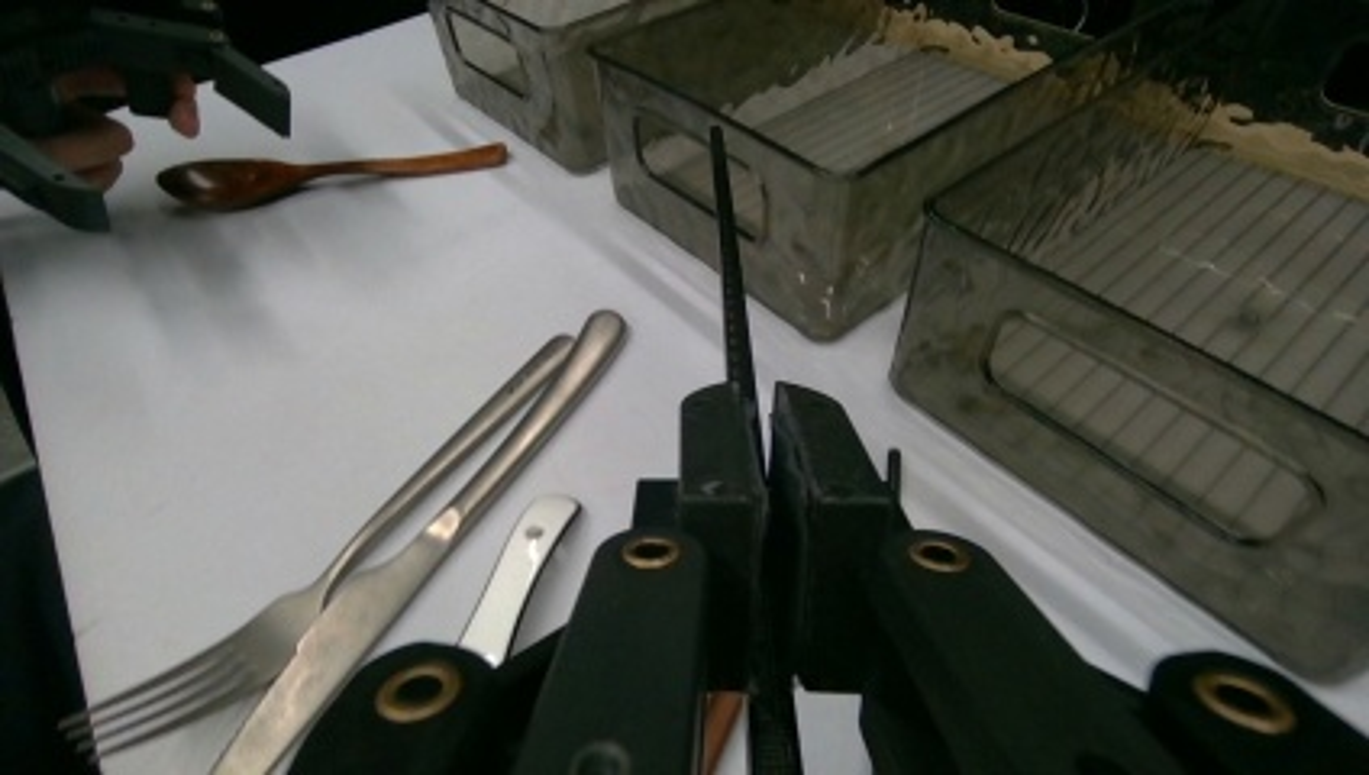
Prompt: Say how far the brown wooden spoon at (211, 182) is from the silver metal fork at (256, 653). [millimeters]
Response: Around 281 millimetres, point to point.

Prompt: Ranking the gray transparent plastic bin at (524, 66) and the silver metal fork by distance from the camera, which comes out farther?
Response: The farther one is the gray transparent plastic bin.

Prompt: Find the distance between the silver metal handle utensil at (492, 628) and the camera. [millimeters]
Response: Depth: 197 millimetres.

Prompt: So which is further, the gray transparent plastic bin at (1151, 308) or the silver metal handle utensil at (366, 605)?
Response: It's the gray transparent plastic bin.

